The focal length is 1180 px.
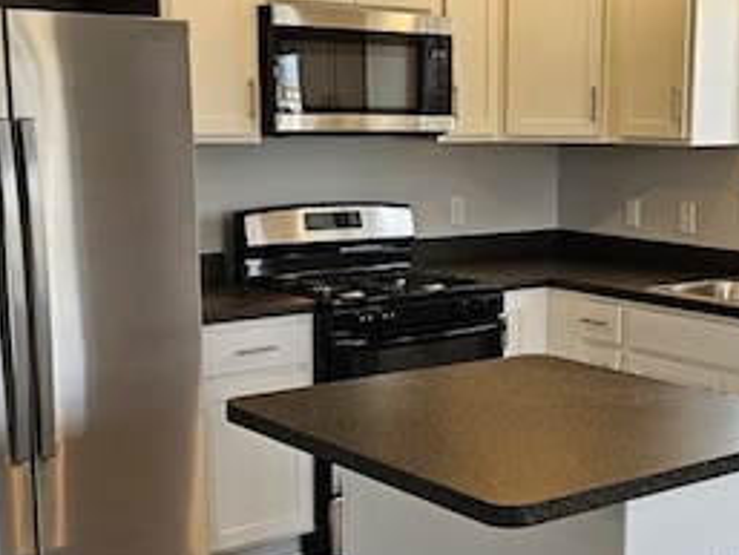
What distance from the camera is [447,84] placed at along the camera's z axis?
14.1ft

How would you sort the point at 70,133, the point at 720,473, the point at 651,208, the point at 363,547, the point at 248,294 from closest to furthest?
the point at 720,473 < the point at 363,547 < the point at 70,133 < the point at 248,294 < the point at 651,208

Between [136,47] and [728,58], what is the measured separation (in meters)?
2.22

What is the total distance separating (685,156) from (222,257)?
1.87 meters

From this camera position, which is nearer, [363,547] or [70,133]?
[363,547]

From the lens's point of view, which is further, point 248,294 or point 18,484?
point 248,294

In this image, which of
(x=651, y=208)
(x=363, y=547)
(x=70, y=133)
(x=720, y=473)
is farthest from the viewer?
(x=651, y=208)

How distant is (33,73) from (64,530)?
1.23 meters

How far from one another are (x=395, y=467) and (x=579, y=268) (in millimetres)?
2941

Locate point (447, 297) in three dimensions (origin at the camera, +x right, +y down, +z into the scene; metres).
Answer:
(0.28, 0.07, 4.13)

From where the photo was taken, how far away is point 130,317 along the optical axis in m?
3.34

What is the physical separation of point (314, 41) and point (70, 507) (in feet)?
5.57

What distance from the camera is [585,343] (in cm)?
438

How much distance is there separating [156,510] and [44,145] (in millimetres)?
1085

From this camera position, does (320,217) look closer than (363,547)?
No

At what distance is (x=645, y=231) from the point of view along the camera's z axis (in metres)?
4.86

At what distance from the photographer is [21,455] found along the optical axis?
322 cm

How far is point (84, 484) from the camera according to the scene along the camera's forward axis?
334 centimetres

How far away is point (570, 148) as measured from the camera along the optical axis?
5.20m

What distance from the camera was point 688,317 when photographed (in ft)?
12.8

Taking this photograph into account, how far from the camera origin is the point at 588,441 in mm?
2145

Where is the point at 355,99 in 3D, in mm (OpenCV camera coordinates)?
(-41, -613, 4114)

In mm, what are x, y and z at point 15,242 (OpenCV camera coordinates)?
(-895, -86, 3135)
